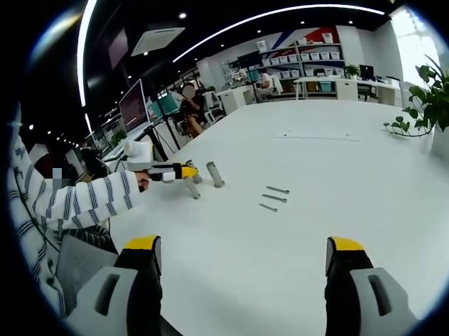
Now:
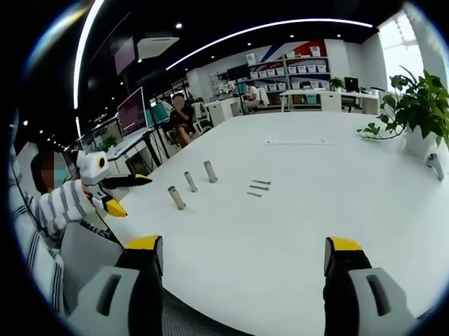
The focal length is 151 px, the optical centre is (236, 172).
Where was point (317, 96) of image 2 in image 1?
[332, 83]
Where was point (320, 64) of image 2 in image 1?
[333, 50]
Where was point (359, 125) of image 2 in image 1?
[386, 118]
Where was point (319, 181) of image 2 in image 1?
[348, 190]
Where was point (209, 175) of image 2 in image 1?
[214, 178]
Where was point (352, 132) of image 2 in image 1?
[378, 126]
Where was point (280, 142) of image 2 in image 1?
[299, 135]
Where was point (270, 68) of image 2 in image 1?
[282, 55]
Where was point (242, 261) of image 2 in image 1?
[247, 299]
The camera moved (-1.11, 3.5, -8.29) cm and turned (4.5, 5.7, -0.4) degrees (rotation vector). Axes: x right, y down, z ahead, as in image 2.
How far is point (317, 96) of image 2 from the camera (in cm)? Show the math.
In image 1: (332, 83)
Lens distortion: too large to triangulate
Depth ~ 384.1 cm
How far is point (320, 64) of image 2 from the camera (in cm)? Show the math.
In image 1: (333, 50)
Lens distortion: too large to triangulate
Depth ~ 337.4 cm
